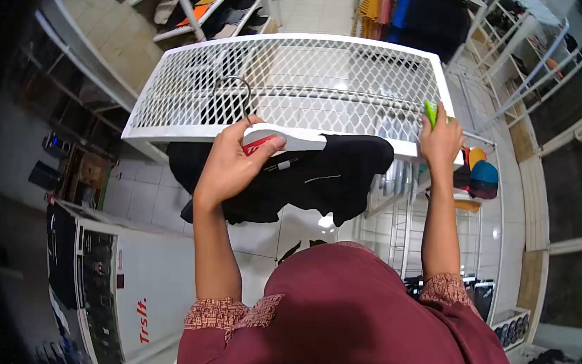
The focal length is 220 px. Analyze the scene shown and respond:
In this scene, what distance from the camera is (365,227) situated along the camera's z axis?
4.549 ft

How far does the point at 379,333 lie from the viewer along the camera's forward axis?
17.6 centimetres

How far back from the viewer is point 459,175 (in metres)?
0.824

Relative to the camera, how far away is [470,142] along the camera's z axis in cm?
138.7

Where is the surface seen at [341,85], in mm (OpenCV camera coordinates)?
(200, -403, 813)

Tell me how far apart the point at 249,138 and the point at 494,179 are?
1.171 m

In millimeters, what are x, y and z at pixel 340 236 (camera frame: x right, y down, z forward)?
(333, 374, 1415)

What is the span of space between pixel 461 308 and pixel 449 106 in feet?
1.577

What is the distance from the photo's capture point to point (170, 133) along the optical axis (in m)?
0.465

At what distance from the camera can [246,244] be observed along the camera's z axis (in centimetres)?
141.2

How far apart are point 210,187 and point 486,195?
3.878ft

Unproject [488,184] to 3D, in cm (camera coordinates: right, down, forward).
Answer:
(98.8, 0.4, 74.6)

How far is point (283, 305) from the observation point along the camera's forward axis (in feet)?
0.858

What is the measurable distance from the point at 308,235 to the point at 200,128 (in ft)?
3.544

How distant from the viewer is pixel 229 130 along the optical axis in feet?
0.884

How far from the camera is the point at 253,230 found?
1.425 metres
